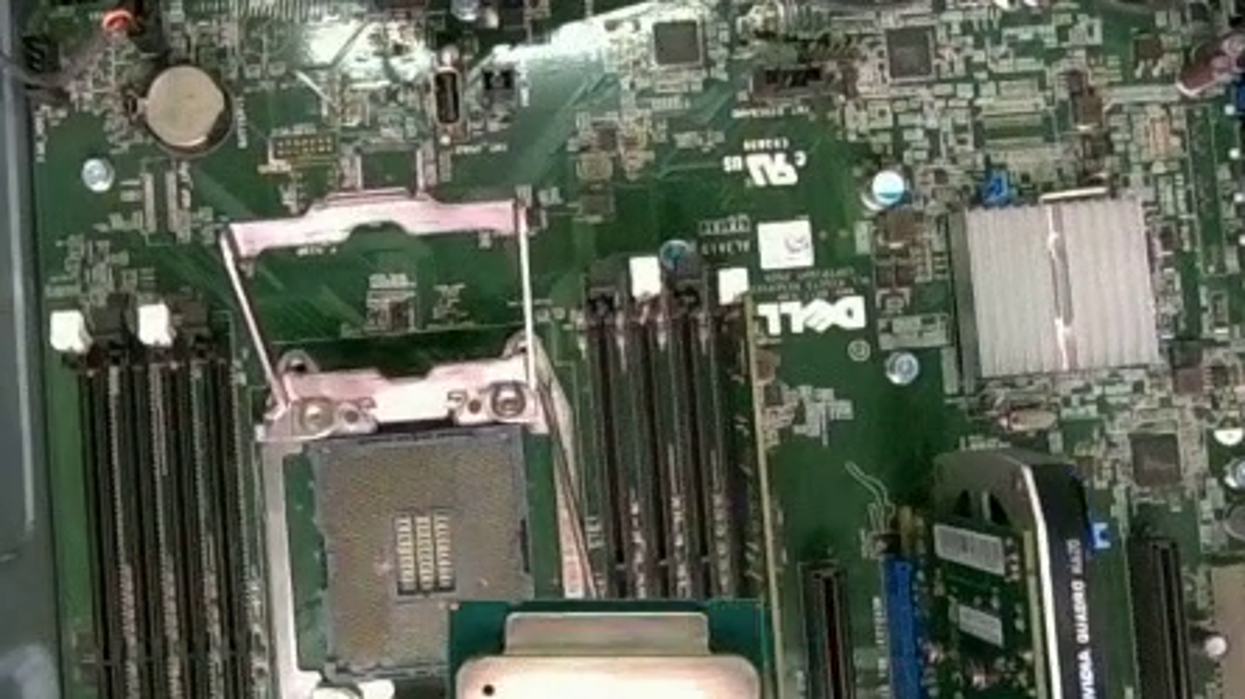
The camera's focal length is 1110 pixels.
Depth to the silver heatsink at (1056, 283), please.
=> Approximately 26.5cm.
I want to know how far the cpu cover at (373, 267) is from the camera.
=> Approximately 27.4cm.
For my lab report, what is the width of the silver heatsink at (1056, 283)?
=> Approximately 4.4cm.
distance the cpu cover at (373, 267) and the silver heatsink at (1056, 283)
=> Approximately 16.5cm.
